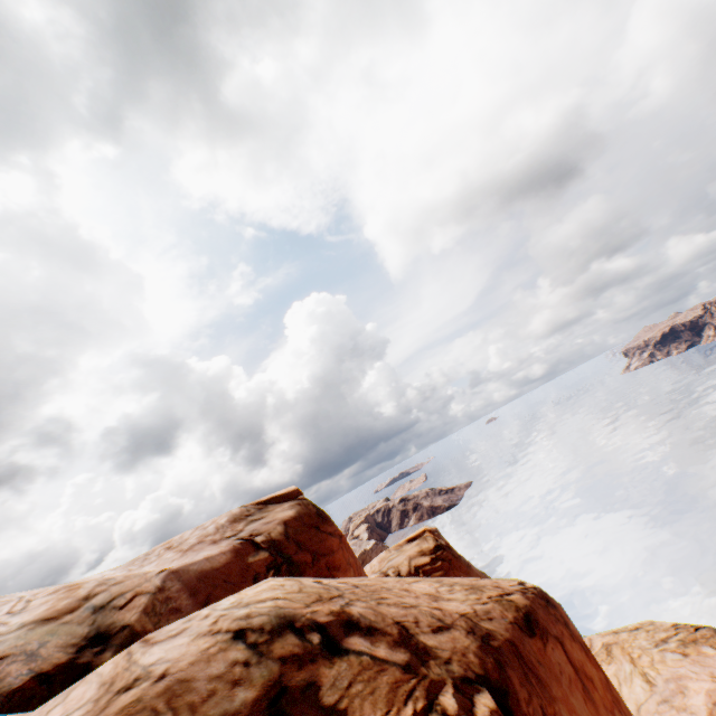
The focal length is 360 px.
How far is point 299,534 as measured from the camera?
14797 millimetres

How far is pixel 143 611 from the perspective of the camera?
8883mm

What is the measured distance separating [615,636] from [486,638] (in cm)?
1346

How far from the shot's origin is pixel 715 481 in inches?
2110

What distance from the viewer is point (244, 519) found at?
1557 cm

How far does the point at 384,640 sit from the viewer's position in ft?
22.0

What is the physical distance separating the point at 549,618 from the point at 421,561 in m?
20.9

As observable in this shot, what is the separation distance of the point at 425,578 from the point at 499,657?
4.67 m

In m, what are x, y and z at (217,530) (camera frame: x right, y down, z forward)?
(-5.73, 7.05, 14.60)

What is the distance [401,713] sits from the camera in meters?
5.23

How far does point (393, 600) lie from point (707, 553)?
2101 inches

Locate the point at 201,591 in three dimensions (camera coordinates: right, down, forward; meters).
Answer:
(-4.46, 6.67, 10.24)

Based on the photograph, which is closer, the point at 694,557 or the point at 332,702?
the point at 332,702

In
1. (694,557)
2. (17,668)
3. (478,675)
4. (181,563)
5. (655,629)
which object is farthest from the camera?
(694,557)

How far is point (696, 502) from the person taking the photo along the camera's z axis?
51.1 metres

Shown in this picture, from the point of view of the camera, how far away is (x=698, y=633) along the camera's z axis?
47.0 ft

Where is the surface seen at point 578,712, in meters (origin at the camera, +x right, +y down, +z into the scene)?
(4.68, 7.50, 7.59)

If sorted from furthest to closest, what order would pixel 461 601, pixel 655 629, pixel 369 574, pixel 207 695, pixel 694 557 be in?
pixel 694 557, pixel 369 574, pixel 655 629, pixel 461 601, pixel 207 695

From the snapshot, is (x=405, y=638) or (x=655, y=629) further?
(x=655, y=629)

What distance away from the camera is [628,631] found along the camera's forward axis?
15.9m

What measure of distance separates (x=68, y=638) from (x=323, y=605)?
5.75 meters

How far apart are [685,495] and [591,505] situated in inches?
637

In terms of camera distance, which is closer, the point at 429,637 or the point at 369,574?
the point at 429,637
